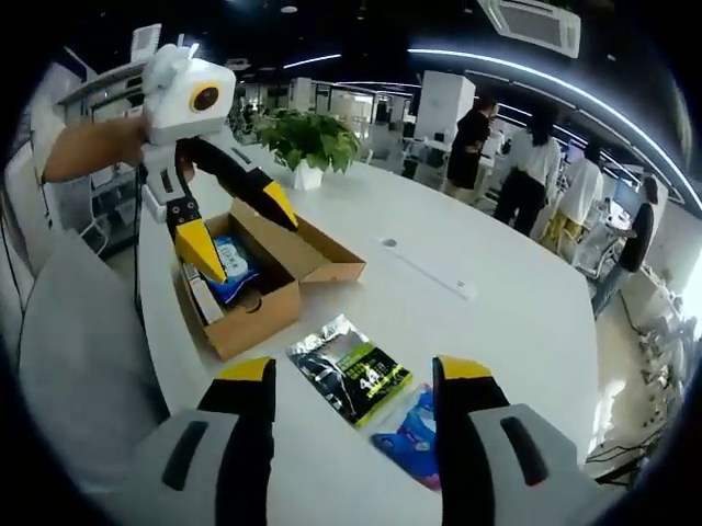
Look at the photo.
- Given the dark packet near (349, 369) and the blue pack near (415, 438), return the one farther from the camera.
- the dark packet
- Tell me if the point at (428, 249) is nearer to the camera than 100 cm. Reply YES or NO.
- YES
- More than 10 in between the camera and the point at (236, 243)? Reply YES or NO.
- YES
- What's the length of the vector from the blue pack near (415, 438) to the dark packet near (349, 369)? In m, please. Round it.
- ~0.14 m
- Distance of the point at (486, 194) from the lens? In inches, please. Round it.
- ~104 in
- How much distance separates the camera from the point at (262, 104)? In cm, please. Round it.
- ~516 cm
